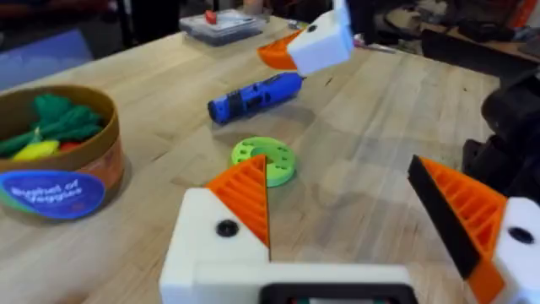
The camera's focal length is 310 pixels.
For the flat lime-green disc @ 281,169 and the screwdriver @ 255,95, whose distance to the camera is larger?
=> screwdriver
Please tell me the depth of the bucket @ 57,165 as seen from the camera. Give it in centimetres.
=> 26.8
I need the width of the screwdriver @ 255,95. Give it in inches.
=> 1.8
